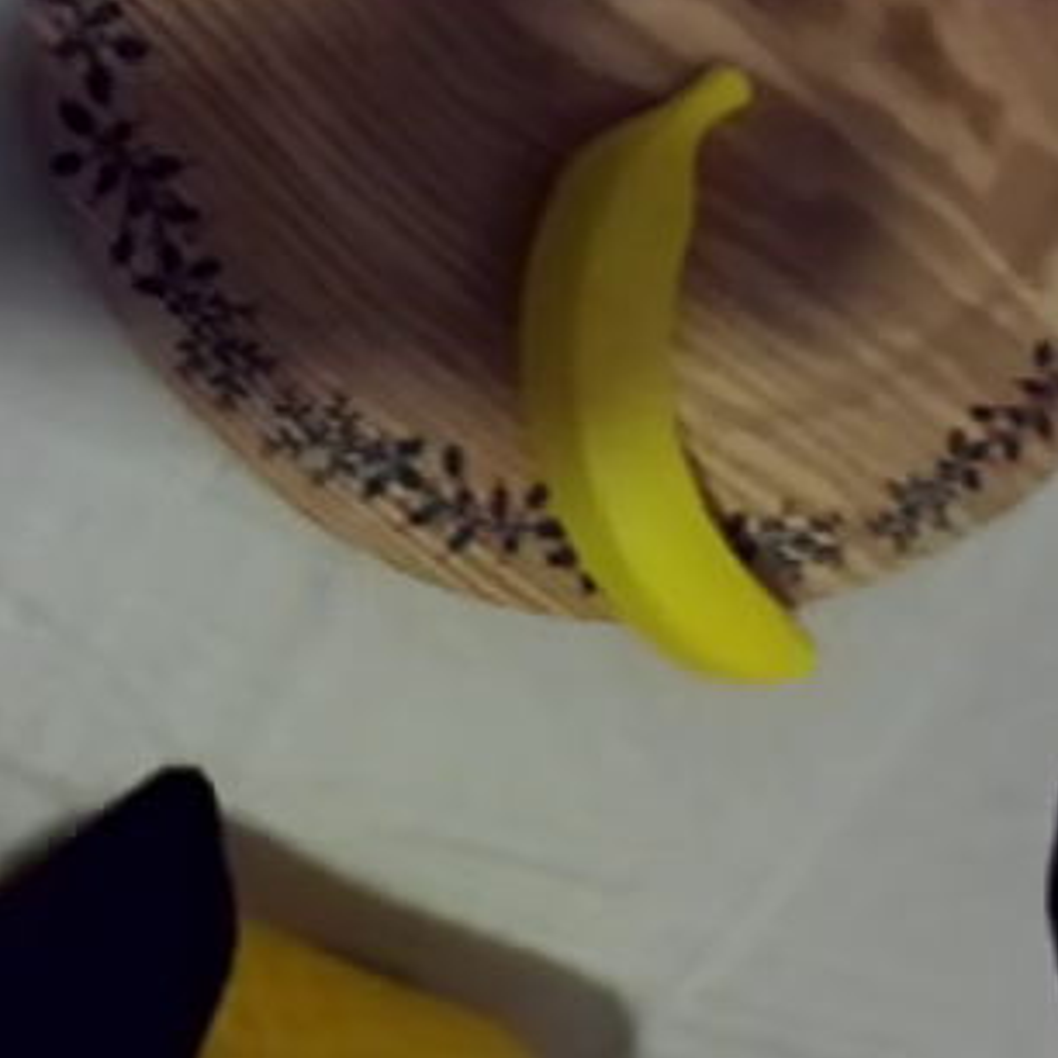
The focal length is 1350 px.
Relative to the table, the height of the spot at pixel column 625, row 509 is 0.043 m.
